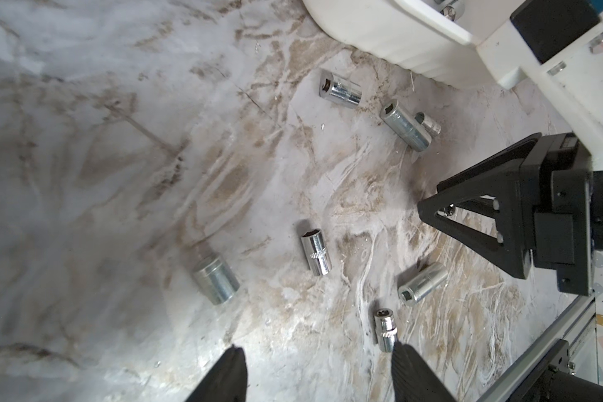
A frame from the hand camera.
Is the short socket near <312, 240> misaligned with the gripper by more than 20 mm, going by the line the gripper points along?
no
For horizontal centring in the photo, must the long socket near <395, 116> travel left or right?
left
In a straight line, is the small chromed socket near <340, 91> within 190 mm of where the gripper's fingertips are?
yes
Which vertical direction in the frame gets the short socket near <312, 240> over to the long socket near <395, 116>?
up
